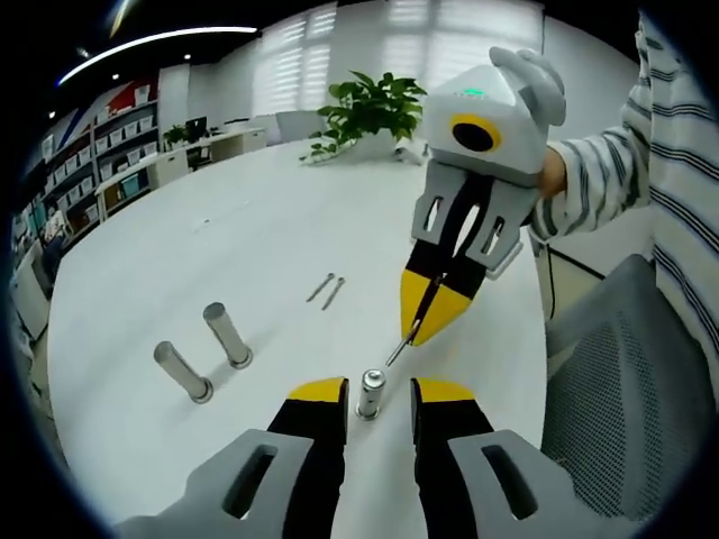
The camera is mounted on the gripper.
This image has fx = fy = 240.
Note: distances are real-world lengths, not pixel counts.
**If I drew a straight line from pixel [202, 338] to pixel [212, 314], how long would it be?**
0.3 feet.

**Depth reading at pixel [276, 96]?**
8.4 feet.

**Looking at this photo, what's the depth of pixel [212, 314]?**
0.5 feet.

